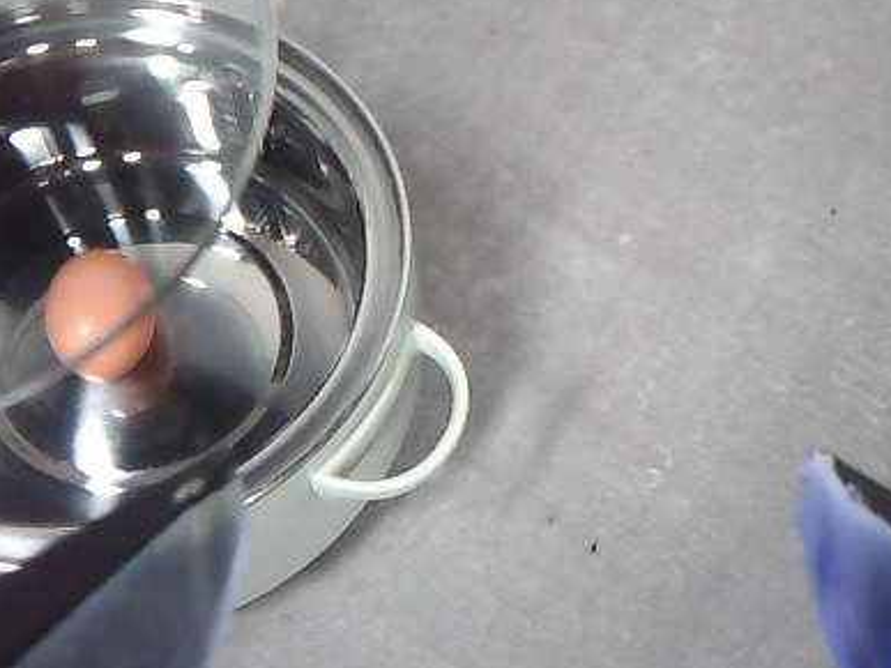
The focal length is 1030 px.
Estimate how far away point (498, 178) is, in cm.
57.1
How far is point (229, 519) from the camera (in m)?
0.120
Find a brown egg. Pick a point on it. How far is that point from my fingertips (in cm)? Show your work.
Where the fingertips would meet: at (526, 476), depth ≈ 13.4 cm
Brown egg: at (102, 284), depth ≈ 42.2 cm
Ahead = object depth - fingertip depth = 42.2 - 13.4 = 28.8 cm
Right of the fingertips ≈ -17.2 cm
Down from the fingertips ≈ -2.2 cm
Straight-line distance = √(ahead² + right² + down²) = √(28.8² + (-17.2)² + (-2.2)²) = 33.6 cm
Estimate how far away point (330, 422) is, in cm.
36.1
